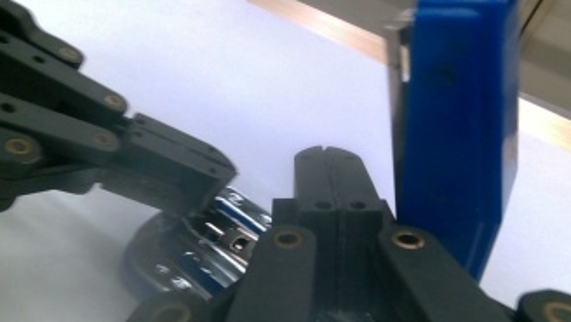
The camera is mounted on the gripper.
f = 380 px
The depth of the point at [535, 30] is 1.15 m.
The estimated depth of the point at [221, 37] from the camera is 0.31 m.
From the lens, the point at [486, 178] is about 0.07 m away.
